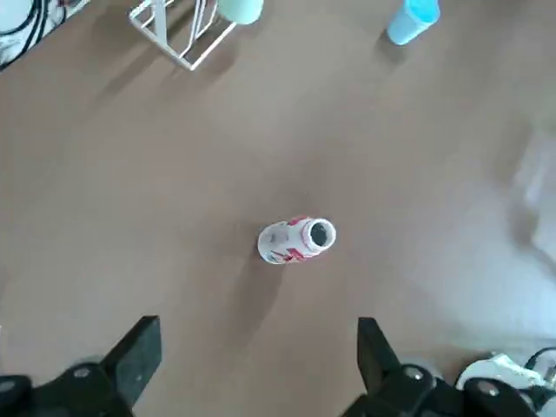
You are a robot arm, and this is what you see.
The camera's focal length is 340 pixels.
Checking: how far is the bottle near (295, 240) from my camera right now? Report lengths in inches. Just the number.
16.5
the depth at the point at (337, 360)? Report lengths in inches. Just the number.
23.0
Find the depth of the cup near (412, 18). Report lengths in inches. Just the number.
25.4
In terms of distance from the camera, does the point at (360, 67) exceed the point at (539, 88)?
no
Q: distance between the bottle near (295, 240) and the cup near (412, 18)? Report lengths in inches. Just the number.
20.6
